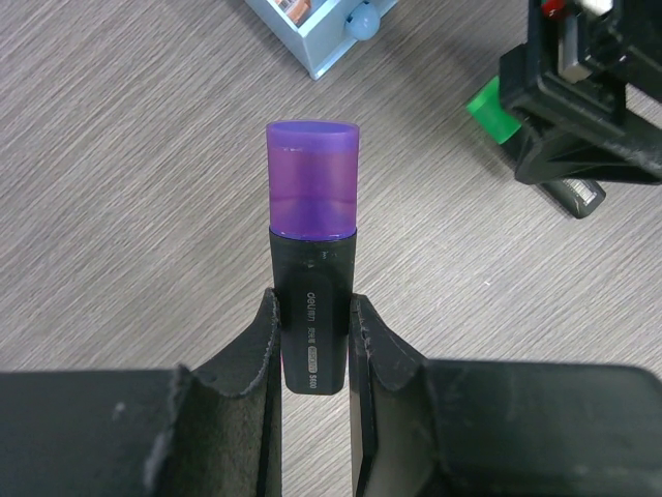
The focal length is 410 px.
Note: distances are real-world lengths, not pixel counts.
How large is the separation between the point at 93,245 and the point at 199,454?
265mm

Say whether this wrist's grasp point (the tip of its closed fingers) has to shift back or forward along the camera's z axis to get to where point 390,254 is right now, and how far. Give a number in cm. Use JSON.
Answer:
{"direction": "forward", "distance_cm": 12.1}

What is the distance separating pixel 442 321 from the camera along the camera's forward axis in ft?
0.90

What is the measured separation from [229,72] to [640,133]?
224 millimetres

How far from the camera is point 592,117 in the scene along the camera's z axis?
5.71 inches

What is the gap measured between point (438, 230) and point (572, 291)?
4.01 inches

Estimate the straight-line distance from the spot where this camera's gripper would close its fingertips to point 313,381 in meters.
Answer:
0.03

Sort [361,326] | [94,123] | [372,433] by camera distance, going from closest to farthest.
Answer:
[372,433] → [361,326] → [94,123]

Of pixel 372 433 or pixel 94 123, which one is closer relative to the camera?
pixel 372 433

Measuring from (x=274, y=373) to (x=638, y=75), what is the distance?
15.2 centimetres

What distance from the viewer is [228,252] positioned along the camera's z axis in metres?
0.27

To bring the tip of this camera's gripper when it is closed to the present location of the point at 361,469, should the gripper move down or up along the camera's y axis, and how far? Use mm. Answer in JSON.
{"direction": "down", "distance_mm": 37}

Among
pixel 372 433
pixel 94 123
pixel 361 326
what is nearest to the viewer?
pixel 372 433

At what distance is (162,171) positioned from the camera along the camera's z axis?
0.26 m

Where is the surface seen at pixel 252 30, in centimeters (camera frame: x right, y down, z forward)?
(-5.0, -14.0, 25.6)

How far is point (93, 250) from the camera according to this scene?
0.27m

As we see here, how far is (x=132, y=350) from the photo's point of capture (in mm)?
276

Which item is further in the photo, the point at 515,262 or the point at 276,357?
the point at 515,262

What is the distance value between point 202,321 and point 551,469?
10.54 inches

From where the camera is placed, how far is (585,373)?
35 mm

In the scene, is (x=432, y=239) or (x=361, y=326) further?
(x=432, y=239)

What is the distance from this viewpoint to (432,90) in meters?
0.26

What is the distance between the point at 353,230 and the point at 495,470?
0.310 feet

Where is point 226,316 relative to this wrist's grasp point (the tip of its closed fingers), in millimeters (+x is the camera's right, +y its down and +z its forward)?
(-68, 26, 125)

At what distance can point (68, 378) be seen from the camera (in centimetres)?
3.3

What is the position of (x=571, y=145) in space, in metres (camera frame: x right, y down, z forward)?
(0.115, -0.050, 0.193)

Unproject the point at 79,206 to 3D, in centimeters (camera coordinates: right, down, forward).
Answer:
(-16.7, -2.9, 26.6)
